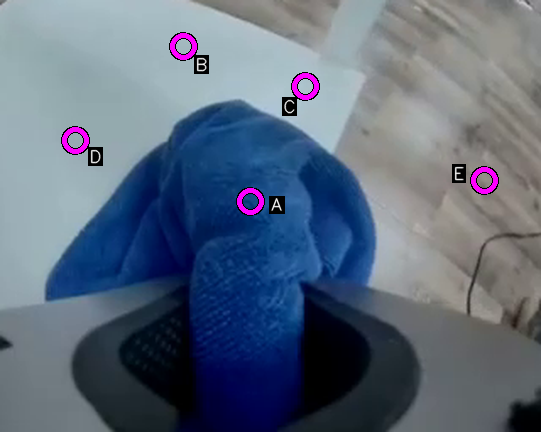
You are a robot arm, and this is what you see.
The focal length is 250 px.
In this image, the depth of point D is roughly 133 mm.
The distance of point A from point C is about 134 mm.
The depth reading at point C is 160 mm.
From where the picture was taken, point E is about 706 mm away.
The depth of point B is 153 mm.
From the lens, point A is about 60 mm away.
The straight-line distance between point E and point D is 1008 mm.
